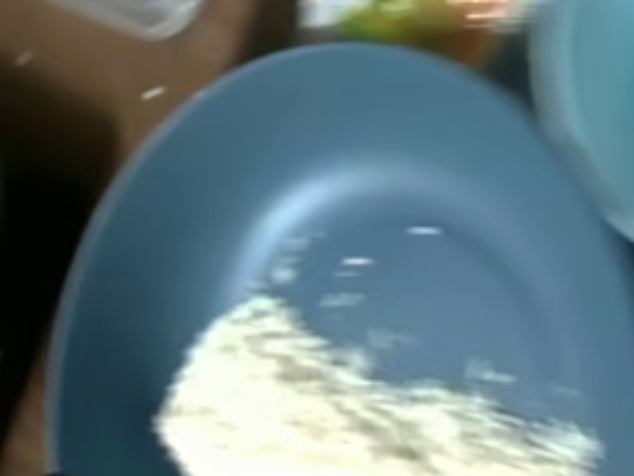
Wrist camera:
(1) From the camera, how far is the surface at column 536, row 233?
Solution: 8.5 inches.
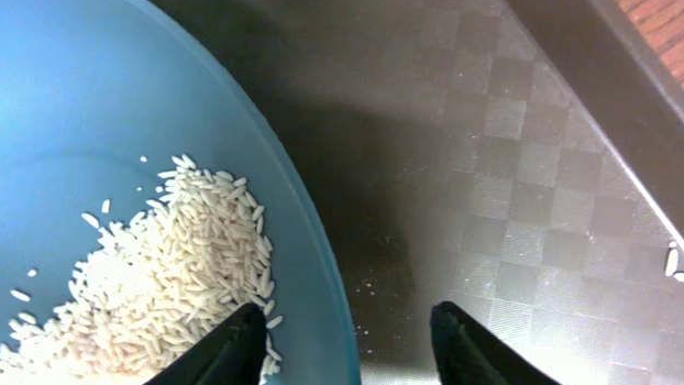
(2) From the camera, how far is the surface at column 287, row 292?
Solution: 4.5 inches.
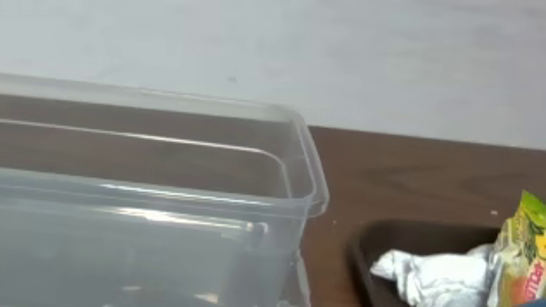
(3) From the camera, how far is the surface at column 12, row 125?
Solution: 14.8 inches.
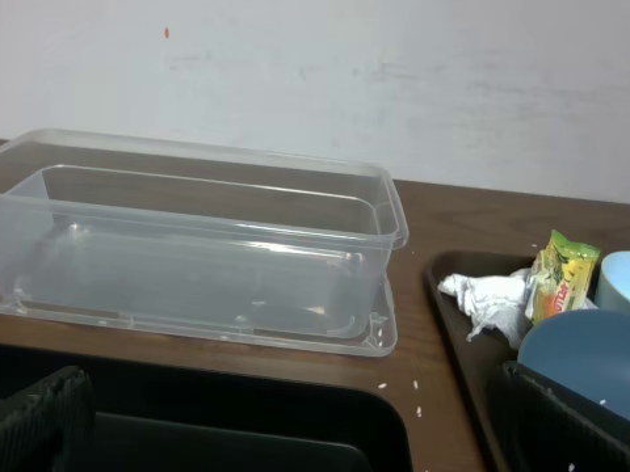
(4) From the camera, how far is the surface at column 116, row 323?
Solution: 12.6 inches.
